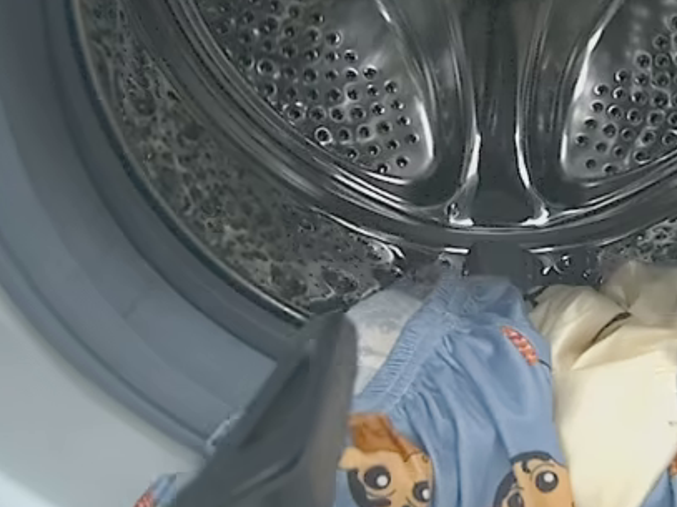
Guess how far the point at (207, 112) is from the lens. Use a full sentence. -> The distance between the lens and the point at (207, 112) is 66.7 centimetres.
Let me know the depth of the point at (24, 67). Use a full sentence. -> The estimated depth of the point at (24, 67) from the camera is 28.1 centimetres.
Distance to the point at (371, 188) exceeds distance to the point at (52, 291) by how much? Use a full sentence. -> The depth offset of the point at (371, 188) relative to the point at (52, 291) is 41.4 centimetres.
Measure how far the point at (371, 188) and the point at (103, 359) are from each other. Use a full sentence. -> Measured in 3D, the distance from the point at (371, 188) to the point at (103, 359) is 42.7 centimetres.
